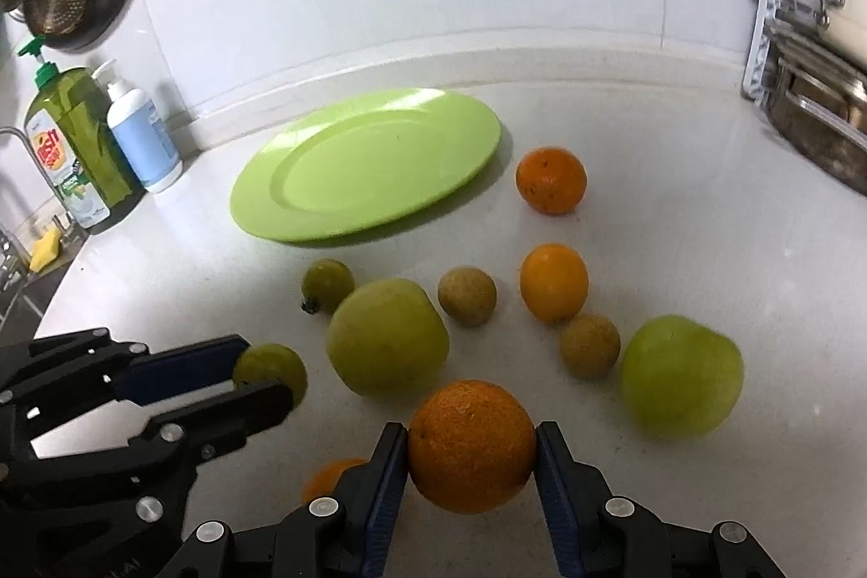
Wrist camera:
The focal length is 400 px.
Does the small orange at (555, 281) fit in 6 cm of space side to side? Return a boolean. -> true
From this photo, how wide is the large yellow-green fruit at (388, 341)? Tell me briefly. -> Close to 5 cm.
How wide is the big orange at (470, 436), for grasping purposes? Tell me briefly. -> Around 4 cm, I'd say.
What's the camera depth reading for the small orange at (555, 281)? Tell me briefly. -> About 17 cm from the camera.
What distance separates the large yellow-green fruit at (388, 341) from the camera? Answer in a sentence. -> Its depth is about 14 cm.
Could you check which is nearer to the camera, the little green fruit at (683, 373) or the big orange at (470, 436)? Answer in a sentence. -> The nearer one is the big orange.
